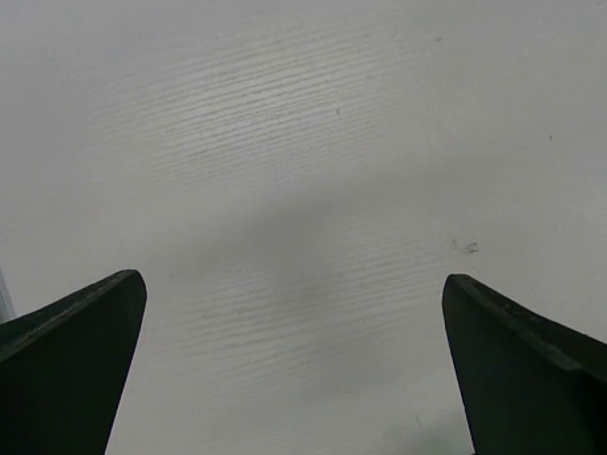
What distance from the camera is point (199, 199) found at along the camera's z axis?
0.32 meters

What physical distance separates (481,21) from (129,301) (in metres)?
0.27

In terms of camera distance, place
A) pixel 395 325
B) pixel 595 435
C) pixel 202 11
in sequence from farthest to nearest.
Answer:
1. pixel 395 325
2. pixel 202 11
3. pixel 595 435

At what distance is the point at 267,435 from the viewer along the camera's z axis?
33.7 centimetres

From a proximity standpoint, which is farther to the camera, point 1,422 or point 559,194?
point 559,194

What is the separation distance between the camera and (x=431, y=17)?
12.14 inches

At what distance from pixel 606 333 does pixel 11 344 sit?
0.35 m

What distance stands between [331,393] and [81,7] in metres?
0.28

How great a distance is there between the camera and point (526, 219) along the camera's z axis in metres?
0.33

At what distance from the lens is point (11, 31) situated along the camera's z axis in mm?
303

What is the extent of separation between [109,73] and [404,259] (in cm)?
21.1

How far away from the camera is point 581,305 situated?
0.33m

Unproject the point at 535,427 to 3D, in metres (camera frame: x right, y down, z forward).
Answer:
(0.041, 0.035, 0.090)

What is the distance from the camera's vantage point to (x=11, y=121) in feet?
1.01

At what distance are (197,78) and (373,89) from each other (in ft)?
0.35

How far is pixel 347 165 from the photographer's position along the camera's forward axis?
31.7 cm

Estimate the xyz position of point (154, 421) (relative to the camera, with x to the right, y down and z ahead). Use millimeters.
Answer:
(-95, 124, 333)

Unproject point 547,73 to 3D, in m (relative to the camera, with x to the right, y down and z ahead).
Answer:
(0.150, -0.095, 0.314)

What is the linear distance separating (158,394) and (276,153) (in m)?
0.17

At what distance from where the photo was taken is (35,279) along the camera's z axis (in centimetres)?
32.0

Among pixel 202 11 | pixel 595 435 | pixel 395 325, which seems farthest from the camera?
pixel 395 325

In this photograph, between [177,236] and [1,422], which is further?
[177,236]

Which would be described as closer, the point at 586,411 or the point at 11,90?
the point at 586,411
